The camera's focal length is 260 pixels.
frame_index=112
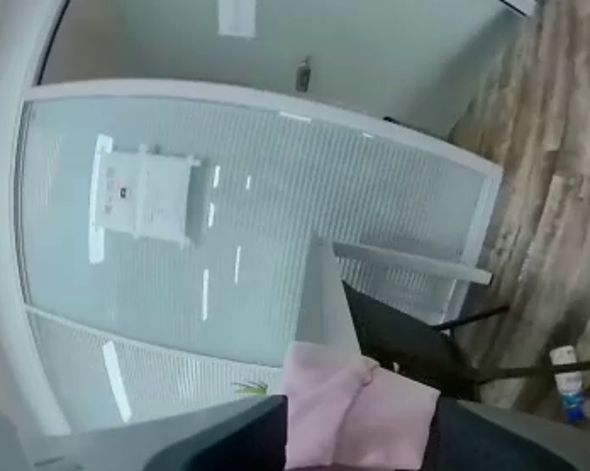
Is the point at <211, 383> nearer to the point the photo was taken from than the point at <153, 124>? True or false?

False

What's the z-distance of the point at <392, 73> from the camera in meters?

1.301 metres

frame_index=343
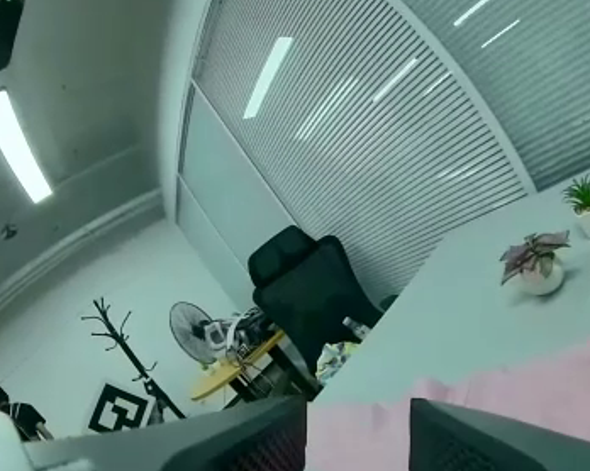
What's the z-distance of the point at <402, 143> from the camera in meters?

0.835 metres

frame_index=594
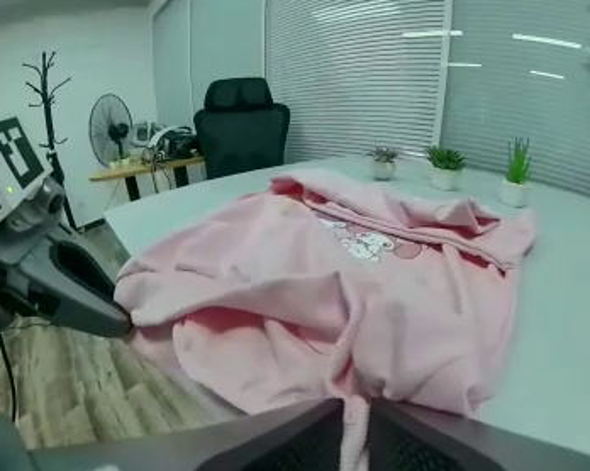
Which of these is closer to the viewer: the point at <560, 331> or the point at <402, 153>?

The point at <560, 331>

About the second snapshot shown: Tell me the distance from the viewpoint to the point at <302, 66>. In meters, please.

1.002 metres

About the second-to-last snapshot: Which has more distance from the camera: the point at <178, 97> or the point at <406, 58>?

The point at <178, 97>

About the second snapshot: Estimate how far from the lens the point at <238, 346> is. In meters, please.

1.337 metres

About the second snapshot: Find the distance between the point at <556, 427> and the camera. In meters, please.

0.088 metres

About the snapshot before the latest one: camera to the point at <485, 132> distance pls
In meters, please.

0.611 metres

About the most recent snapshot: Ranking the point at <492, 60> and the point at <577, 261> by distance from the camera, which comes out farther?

The point at <492, 60>

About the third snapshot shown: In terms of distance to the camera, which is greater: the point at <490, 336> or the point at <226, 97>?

The point at <226, 97>

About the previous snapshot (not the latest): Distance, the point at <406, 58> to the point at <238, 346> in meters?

1.474 metres

